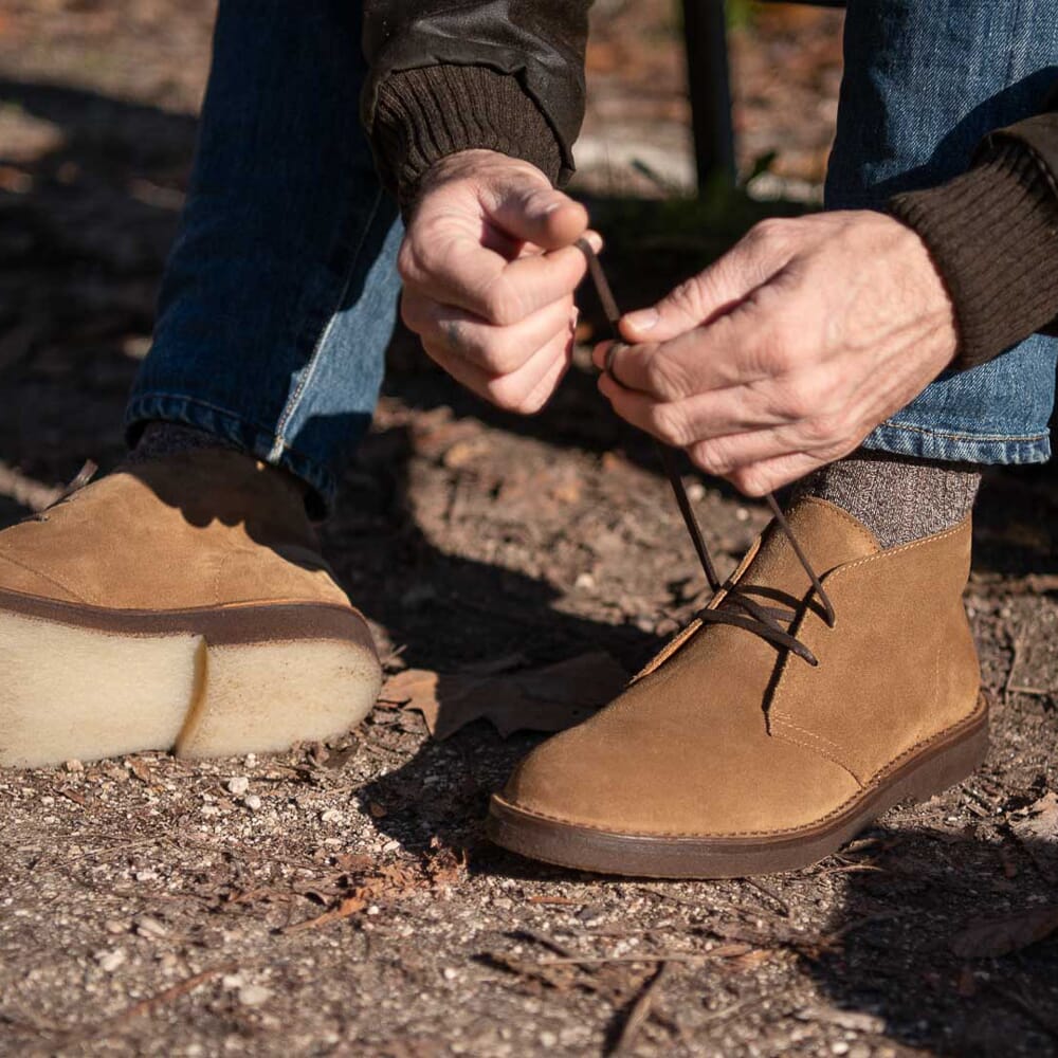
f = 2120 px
Input: Compute the depth of point (430, 813) in camera coordinates.
(1) 18 cm (2) 34 cm (3) 117 cm (4) 63 cm
Output: (3)
Input: Find the depth of the ribbed knit cuff at (458, 123).
(1) 78 cm (2) 111 cm (3) 159 cm
Output: (2)
Input: Which has the lower depth value, the rubber outsole at (744, 850) or the jeans cuff at (237, 437)?
(1) the jeans cuff (2) the rubber outsole
Output: (2)
Input: Tell me if the brown shoelace at (735, 595) is nearer to the camera than 200 cm.
(1) No (2) Yes
Output: (2)
Input: Say the depth of the gray wool sock at (895, 493).
(1) 364 cm (2) 115 cm (3) 648 cm (4) 205 cm
Output: (2)
Input: Tell me the distance between the camera and the tan suede chukka boot at (768, 719).
(1) 111 cm (2) 47 cm (3) 72 cm
Output: (1)
Input: Between the jeans cuff at (237, 437) and the ribbed knit cuff at (458, 123), what's the distance?
(1) 27 cm (2) 14 cm (3) 7 cm (4) 4 cm
Output: (1)
